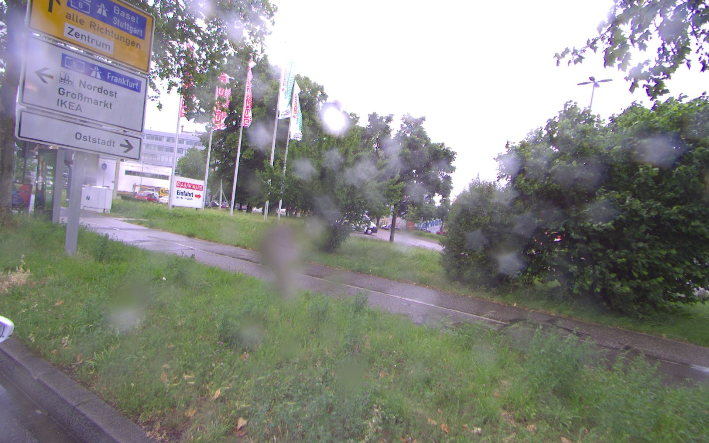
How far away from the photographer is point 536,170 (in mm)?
9904

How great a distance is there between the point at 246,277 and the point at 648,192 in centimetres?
813

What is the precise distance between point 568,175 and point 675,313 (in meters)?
3.68

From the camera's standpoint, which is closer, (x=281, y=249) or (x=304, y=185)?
(x=304, y=185)

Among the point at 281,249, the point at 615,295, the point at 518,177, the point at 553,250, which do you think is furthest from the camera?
the point at 281,249

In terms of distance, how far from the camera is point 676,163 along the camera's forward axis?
7.22 metres

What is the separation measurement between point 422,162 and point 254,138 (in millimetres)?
32660

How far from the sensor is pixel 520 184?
9494 millimetres

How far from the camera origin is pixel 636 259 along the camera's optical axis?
23.5ft

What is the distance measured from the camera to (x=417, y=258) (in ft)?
44.7

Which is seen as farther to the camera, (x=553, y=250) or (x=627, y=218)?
(x=553, y=250)

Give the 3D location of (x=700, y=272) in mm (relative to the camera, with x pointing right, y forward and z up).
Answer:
(6621, 7010, -767)

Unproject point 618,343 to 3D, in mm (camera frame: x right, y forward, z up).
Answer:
(4425, 6139, -1826)

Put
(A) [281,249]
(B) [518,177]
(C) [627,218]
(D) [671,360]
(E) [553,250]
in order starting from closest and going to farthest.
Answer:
(D) [671,360] → (C) [627,218] → (E) [553,250] → (B) [518,177] → (A) [281,249]

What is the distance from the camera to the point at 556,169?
8.06 m

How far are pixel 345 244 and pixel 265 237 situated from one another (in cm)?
363

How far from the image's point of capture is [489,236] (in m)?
9.29

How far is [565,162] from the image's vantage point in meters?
7.80

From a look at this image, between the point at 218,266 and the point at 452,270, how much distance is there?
6.12m

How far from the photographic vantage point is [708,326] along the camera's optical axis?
7.42 m

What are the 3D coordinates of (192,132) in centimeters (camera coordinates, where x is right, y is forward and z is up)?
(-352, 784, 205)

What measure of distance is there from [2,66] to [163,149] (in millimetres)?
2587

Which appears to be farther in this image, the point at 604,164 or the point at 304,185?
the point at 304,185
